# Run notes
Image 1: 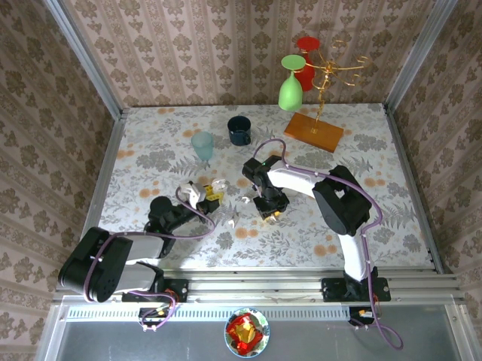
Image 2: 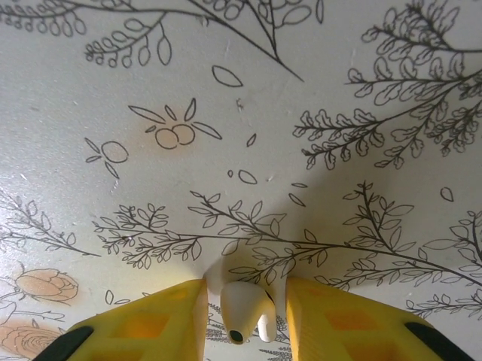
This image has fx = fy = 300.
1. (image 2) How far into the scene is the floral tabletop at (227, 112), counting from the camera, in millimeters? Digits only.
61
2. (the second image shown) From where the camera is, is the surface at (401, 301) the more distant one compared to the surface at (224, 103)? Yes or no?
yes
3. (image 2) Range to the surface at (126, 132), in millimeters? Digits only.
64
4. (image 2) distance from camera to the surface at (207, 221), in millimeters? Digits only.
78
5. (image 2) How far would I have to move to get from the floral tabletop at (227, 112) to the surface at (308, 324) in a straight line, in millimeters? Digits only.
49
